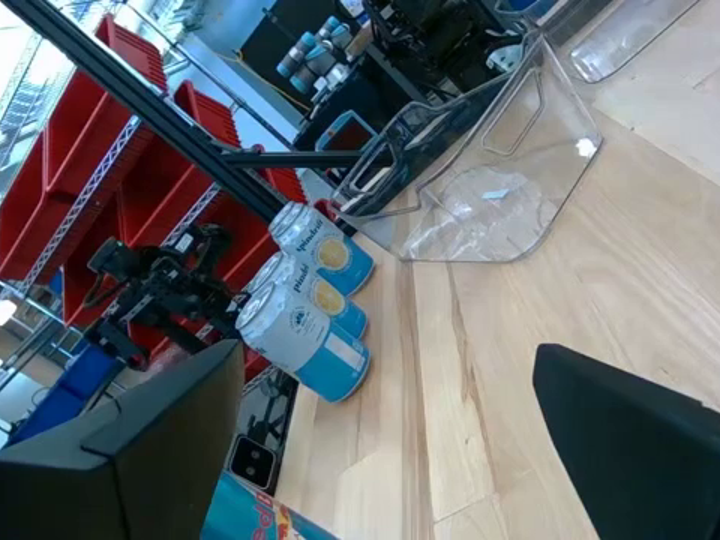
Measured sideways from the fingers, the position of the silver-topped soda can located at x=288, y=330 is 2.4 in to the left.
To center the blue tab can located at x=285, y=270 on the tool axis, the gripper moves 2.8 in to the left and 4.5 in down.
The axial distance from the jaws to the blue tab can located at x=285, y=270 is 14.2 in.
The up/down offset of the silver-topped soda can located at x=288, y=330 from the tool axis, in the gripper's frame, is 5.6 in down.
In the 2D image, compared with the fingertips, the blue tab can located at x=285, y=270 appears higher.
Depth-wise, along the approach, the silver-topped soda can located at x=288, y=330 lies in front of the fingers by 11.2 in.
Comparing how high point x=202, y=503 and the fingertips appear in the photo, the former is lower.
